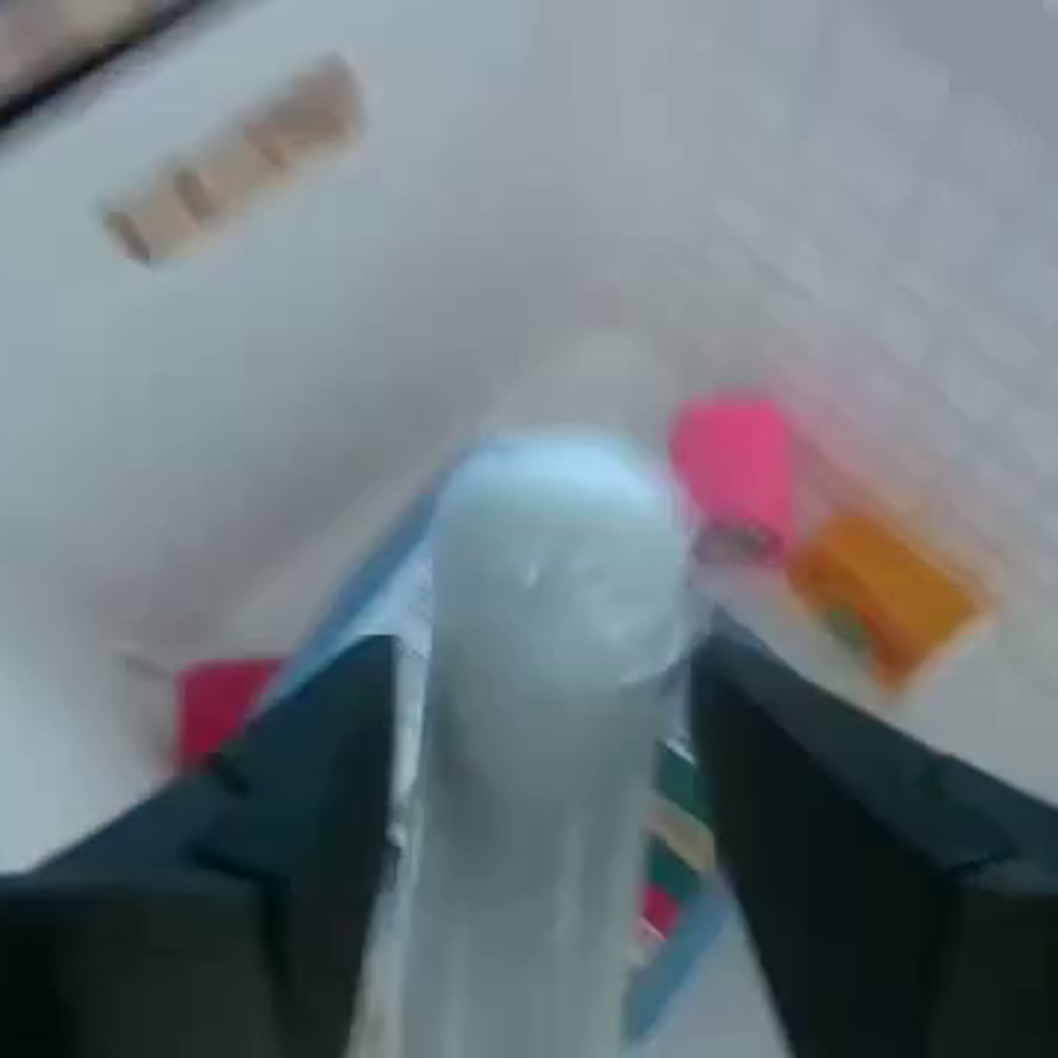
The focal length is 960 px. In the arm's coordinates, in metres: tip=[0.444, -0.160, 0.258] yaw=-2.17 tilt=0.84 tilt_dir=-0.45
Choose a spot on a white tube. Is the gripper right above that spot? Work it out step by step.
White tube: at (524, 692)
Spot straight below the gripper: (570, 693)
Offset right in the picture: about -0.005 m
Offset up in the picture: about -0.001 m
Picture right, in the arm's axes = (cos(yaw), sin(yaw)) = (cos(-2.17), sin(-2.17)) = (-0.564, -0.826)
Picture up, in the arm's axes = (-sin(yaw), cos(yaw)) = (0.826, -0.564)
Move = offset right * picture right + offset up * picture up = -0.005 * (-0.564, -0.826) + (-0.001) * (0.826, -0.564) = (0.002, 0.005) m
New position = tip + move = (0.444, -0.160) + (0.002, 0.005) = (0.446, -0.155) m
Distance to move = sqrt(0.002^2 + 0.005^2) = 0.005 m
Lined up (within 0.02 m)? 0.005 < 0.02, so yes
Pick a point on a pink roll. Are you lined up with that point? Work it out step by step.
Pink roll: at (730, 474)
Spot straight below the gripper: (570, 693)
Offset right in the picture: about 0.051 m
Offset up in the picture: about 0.155 m
Picture right, in the arm's axes = (cos(yaw), sin(yaw)) = (cos(-2.17), sin(-2.17)) = (-0.564, -0.826)
Picture up, in the arm's axes = (-sin(yaw), cos(yaw)) = (0.826, -0.564)
Move = offset right * picture right + offset up * picture up = 0.051 * (-0.564, -0.826) + 0.155 * (0.826, -0.564) = (0.099, -0.130) m
New position = tip + move = (0.444, -0.160) + (0.099, -0.130) = (0.543, -0.290) m
Distance to move = sqrt(0.099^2 + (-0.130)^2) = 0.163 m
Lined up (within 0.02 m)? 0.163 >= 0.02, so no
